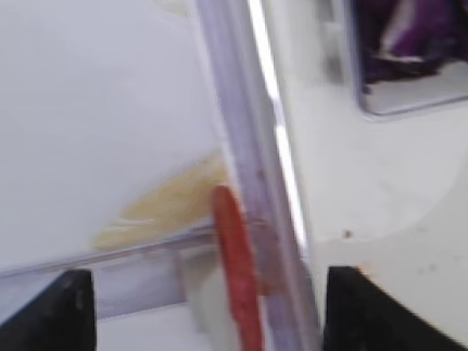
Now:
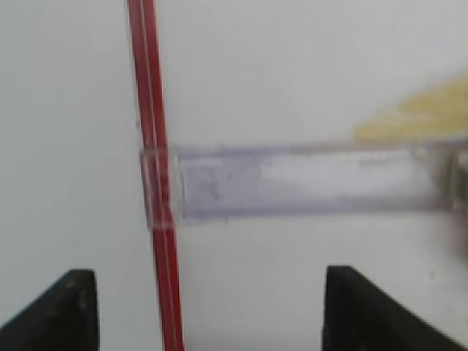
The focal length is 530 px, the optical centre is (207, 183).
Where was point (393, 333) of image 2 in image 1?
on the gripper
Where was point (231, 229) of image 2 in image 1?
hidden
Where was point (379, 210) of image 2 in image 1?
[135, 305]
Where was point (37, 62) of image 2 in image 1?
out of view
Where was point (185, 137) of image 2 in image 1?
out of view
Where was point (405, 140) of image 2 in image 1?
[138, 242]
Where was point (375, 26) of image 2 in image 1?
[79, 153]
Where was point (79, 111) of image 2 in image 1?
out of view
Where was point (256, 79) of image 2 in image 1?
out of view
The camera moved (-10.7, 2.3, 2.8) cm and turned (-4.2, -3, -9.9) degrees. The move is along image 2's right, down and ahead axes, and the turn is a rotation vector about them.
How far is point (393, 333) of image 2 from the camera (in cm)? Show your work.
Same point in image 1: it moves with the camera, so can't triangulate
Estimated depth ~ 8.6 cm
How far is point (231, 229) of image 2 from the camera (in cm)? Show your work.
Same point in image 1: hidden, so can't triangulate
Estimated depth ~ 24.9 cm
